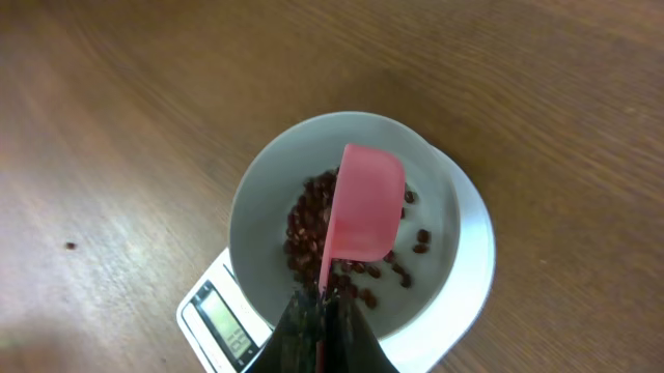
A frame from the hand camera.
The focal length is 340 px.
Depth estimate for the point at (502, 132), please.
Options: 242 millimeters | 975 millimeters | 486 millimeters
242 millimeters

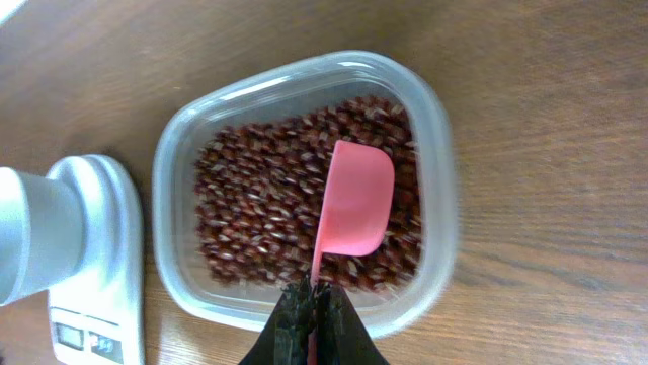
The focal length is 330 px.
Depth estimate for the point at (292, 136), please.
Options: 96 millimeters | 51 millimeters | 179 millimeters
179 millimeters

